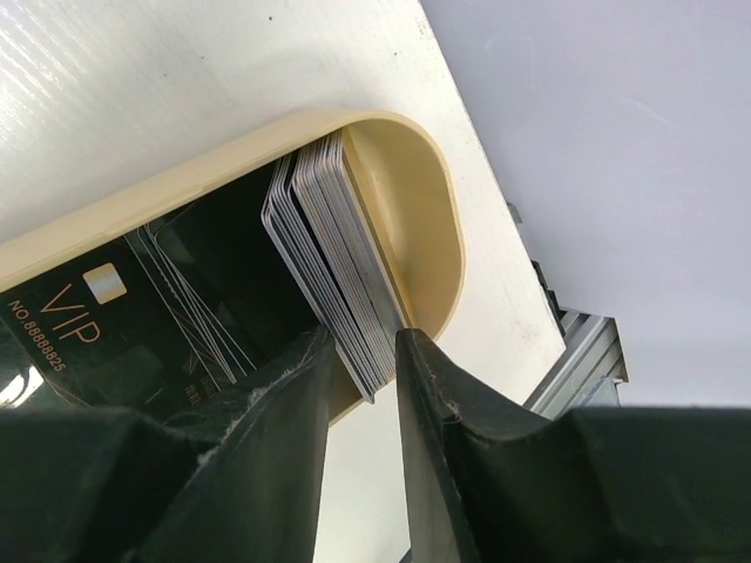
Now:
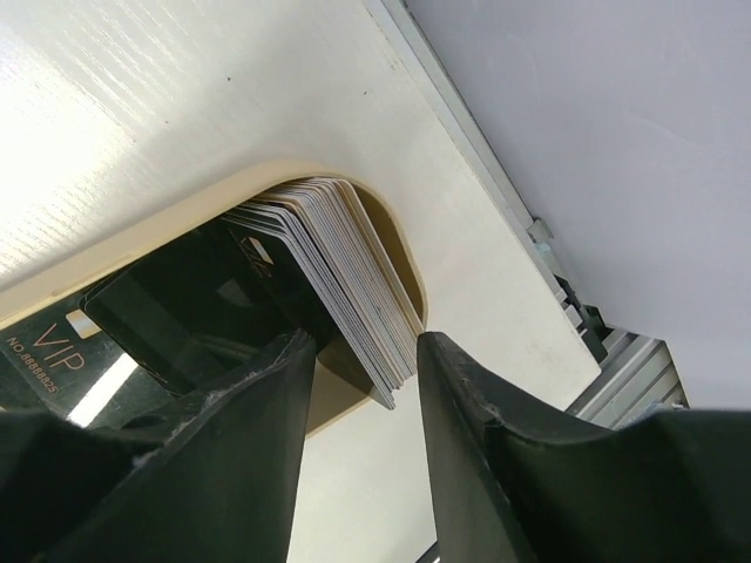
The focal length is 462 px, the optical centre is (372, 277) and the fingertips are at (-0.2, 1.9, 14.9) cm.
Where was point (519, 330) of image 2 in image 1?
[506, 307]
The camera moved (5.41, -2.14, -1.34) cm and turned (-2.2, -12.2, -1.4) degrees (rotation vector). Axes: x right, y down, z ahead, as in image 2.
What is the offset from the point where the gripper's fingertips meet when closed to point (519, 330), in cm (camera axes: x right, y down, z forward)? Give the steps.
Match in image 1: (506, 307)
Lens distortion: small
Corrected for the turn = (506, 307) rotated by (2.2, 12.2, 1.4) degrees = (620, 296)
Shift in x = 620 − 519 = 101 px
Pixels from centre = 620 − 372 = 248 px
Depth = (focal length × move right − pixels from centre × move ahead) ÷ shift = (462 × 5.41 − 248 × (-1.34)) ÷ 101 = (2499.42 − (-332.32)) ÷ 101 = 2831.74 ÷ 101 = 28.0 cm
Right of the camera = (x − centre x) × depth ÷ focal length = (519 − 372) × 28.0 ÷ 462 = 8.9 cm
Down from the camera = (y − centre y) × depth ÷ focal length = (330 − 277) × 28.0 ÷ 462 = 3.2 cm
From the fingertips = (right, down, depth) − fingertips = (8.9, 3.2, 28.0) − (-0.2, 1.9, 14.9) = (9.1, 1.3, 13.1) cm
Would the fingertips close on that exact spot? no
